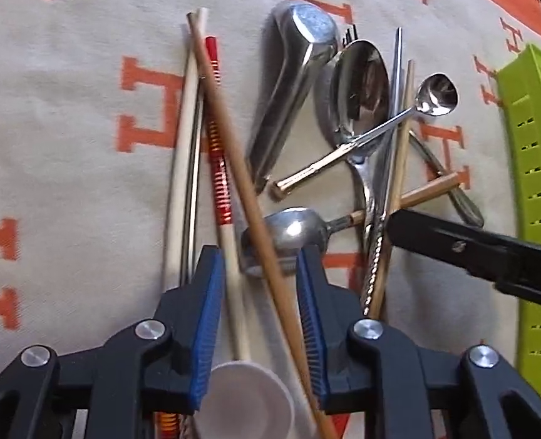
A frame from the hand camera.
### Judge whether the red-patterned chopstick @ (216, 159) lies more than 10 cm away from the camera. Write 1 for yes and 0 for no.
1

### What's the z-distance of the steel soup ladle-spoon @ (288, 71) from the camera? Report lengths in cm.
16.7 cm

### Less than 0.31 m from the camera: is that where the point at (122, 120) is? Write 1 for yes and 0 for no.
1

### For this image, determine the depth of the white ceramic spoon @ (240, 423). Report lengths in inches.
5.8 in

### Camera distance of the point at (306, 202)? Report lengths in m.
0.182 m

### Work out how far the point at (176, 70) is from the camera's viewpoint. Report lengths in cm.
16.2 cm

